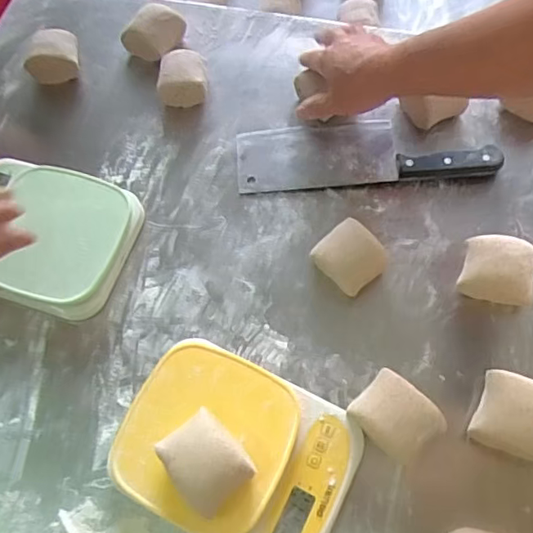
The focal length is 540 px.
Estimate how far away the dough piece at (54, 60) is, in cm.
67.2
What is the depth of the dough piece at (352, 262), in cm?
53.6
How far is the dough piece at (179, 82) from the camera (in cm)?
64.2
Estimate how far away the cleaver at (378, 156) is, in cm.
59.8
